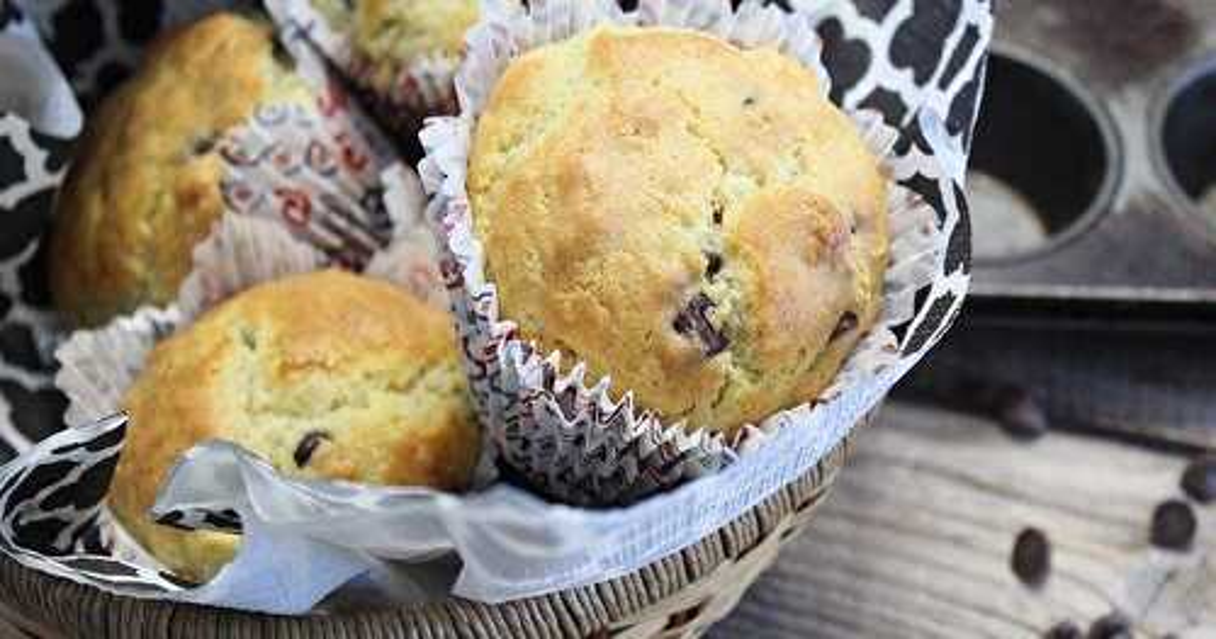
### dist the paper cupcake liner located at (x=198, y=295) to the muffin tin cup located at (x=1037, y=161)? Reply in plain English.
The segment joining the paper cupcake liner located at (x=198, y=295) and the muffin tin cup located at (x=1037, y=161) has a length of 22.0 centimeters.

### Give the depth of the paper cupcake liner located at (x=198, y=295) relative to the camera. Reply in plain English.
Relative to the camera, the paper cupcake liner located at (x=198, y=295) sits at a depth of 48.7 centimeters.

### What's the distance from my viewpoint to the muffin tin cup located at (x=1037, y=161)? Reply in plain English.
Along the camera's viewing axis, the muffin tin cup located at (x=1037, y=161) is 61.0 centimeters out.

